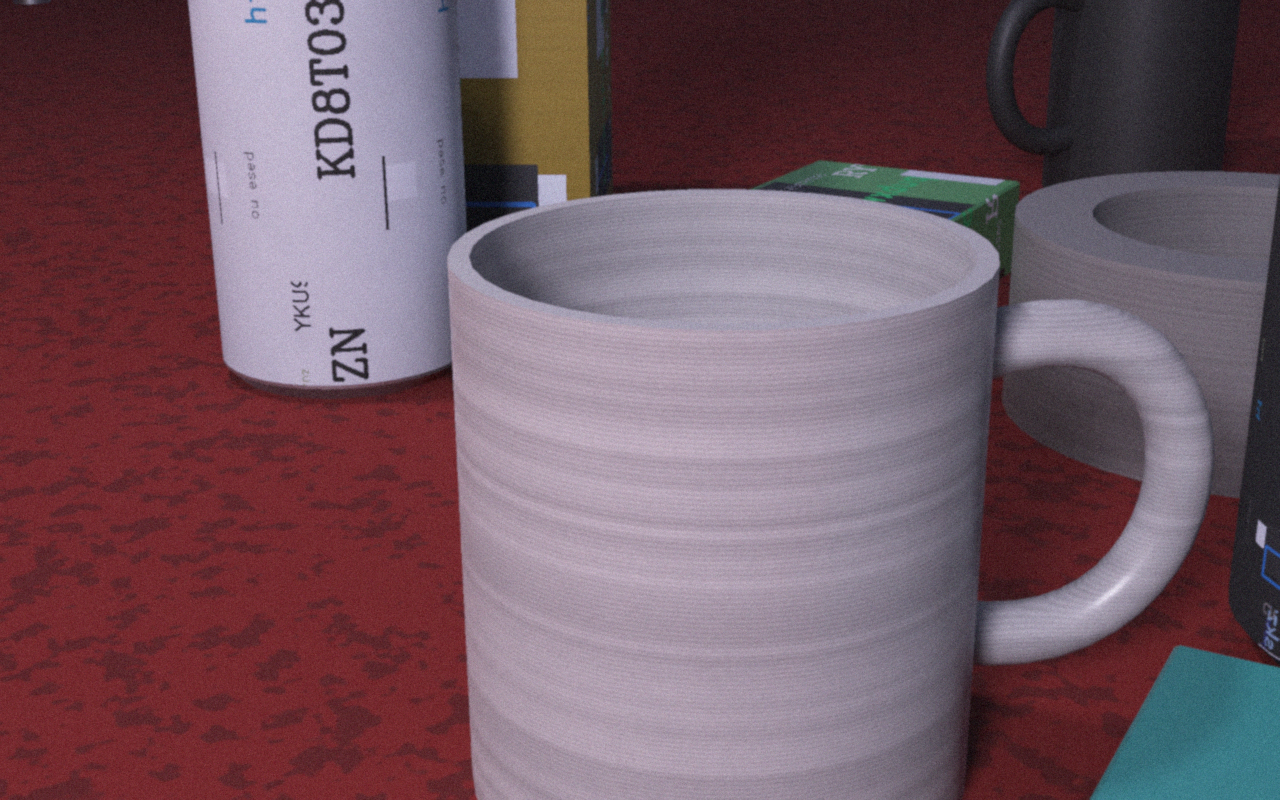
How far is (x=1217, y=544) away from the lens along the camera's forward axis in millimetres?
334

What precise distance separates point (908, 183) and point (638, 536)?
13.06 inches

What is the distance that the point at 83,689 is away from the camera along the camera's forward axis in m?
0.283

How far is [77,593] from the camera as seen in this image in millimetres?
317

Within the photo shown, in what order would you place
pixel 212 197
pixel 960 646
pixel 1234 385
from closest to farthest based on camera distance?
pixel 960 646
pixel 1234 385
pixel 212 197

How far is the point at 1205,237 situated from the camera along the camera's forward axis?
0.430 metres

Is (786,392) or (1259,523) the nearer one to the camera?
(786,392)

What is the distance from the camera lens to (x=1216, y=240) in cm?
43.0

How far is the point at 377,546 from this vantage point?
33.6 cm

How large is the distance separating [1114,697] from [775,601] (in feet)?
0.314

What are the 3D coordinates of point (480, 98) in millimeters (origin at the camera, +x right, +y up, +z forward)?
(-45, 85, 465)

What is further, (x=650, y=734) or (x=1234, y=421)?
(x=1234, y=421)

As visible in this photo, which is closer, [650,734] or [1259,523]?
[650,734]

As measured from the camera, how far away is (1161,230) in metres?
0.428

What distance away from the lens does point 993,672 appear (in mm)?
286

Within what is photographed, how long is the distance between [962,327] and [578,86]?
0.269 metres

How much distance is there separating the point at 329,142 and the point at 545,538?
0.206 m

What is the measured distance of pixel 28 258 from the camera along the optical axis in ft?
1.821

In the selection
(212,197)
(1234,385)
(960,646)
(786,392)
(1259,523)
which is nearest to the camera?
(786,392)

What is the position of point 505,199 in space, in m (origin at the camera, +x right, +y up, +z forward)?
(-0.039, 0.058, 0.475)

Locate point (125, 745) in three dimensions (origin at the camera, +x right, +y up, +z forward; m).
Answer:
(-0.083, -0.056, 0.266)

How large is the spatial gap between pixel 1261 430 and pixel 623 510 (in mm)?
128

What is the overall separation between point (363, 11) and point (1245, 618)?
236 mm
